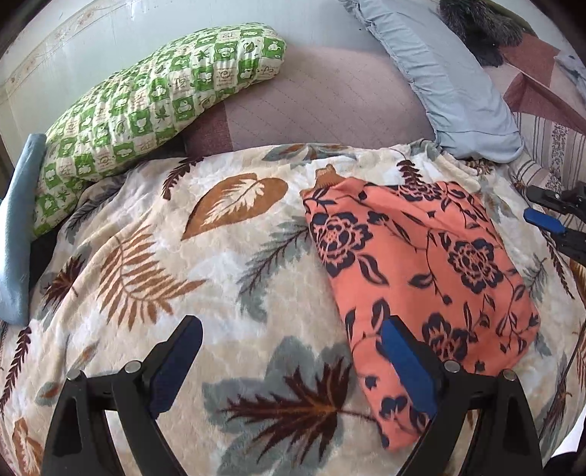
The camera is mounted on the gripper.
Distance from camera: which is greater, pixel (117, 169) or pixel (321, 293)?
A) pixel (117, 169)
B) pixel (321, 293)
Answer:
A)
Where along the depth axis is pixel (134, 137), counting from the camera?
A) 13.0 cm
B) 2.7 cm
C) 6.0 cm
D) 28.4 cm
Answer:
D)
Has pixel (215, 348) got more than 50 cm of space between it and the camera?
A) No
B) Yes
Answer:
A)
